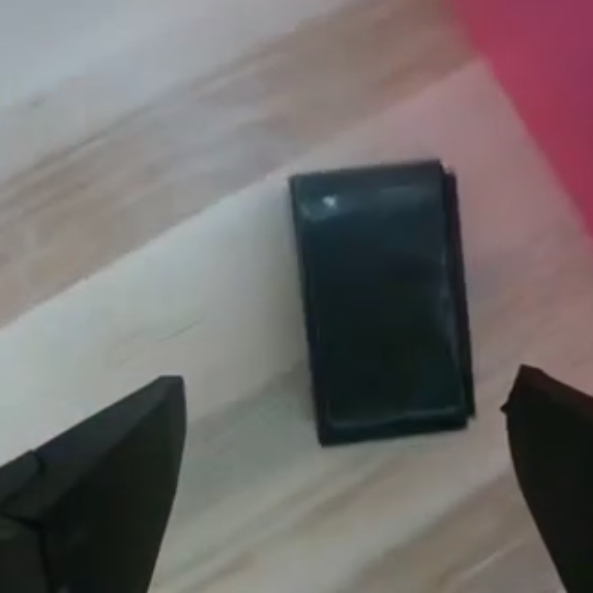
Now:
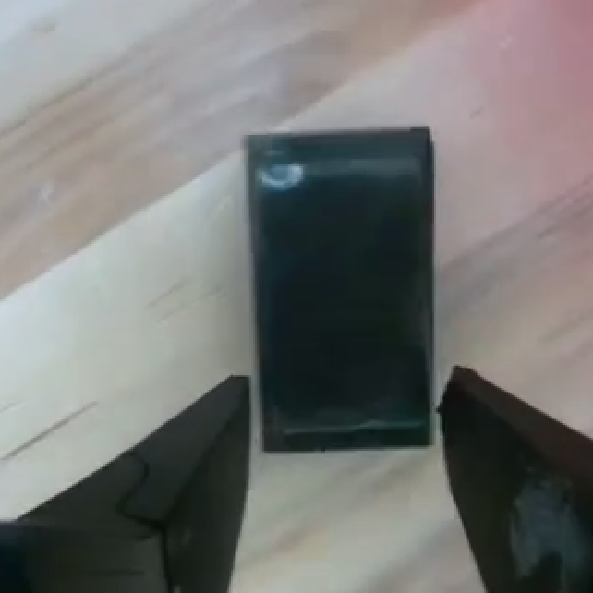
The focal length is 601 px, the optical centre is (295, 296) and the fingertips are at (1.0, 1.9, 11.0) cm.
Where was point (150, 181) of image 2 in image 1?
[127, 234]
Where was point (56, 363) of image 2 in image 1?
[36, 390]
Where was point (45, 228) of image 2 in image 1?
[31, 272]
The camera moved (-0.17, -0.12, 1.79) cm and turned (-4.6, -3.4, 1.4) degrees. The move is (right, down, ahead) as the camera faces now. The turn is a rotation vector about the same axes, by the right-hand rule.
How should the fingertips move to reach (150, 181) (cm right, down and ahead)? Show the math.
In image 1: (127, 234)
Lens distortion: small
Corrected for the turn = (127, 234) rotated by (4.6, 3.4, -1.4) degrees = (161, 190)
Parallax in x = 161 - 150 = 11 px
Pixels from centre = 161 - 295 = -134 px
Depth = (focal length × move right - pixels from centre × move ahead) / parallax = (601 × (-0.17) - (-134) × 1.79) / 11 = (-102.17 - (-239.86)) / 11 = 137.69 / 11 = 12.5 cm
Right of the camera = (x - centre x) × depth / focal length = (150 - 295) × 12.5 / 601 = -3.0 cm
Down from the camera = (y - centre y) × depth / focal length = (181 - 296) × 12.5 / 601 = -2.4 cm
From the fingertips = (right, down, depth) - fingertips = (-3.0, -2.4, 12.5) - (1.0, 1.9, 11.0) = (-4.0, -4.3, 1.5) cm
Between the fingers? no
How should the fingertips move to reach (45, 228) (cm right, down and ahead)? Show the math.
In image 1: (31, 272)
Lens distortion: small
Corrected for the turn = (31, 272) rotated by (4.6, 3.4, -1.4) degrees = (70, 230)
Parallax in x = 70 - 45 = 25 px
Pixels from centre = 70 - 295 = -225 px
Depth = (focal length × move right - pixels from centre × move ahead) / parallax = (601 × (-0.17) - (-225) × 1.79) / 25 = (-102.17 - (-402.75)) / 25 = 300.58 / 25 = 12.0 cm
Right of the camera = (x - centre x) × depth / focal length = (45 - 295) × 12.0 / 601 = -5.0 cm
Down from the camera = (y - centre y) × depth / focal length = (228 - 296) × 12.0 / 601 = -1.4 cm
From the fingertips = (right, down, depth) - fingertips = (-5.0, -1.4, 12.0) - (1.0, 1.9, 11.0) = (-6.0, -3.3, 1.0) cm
Between the fingers? no
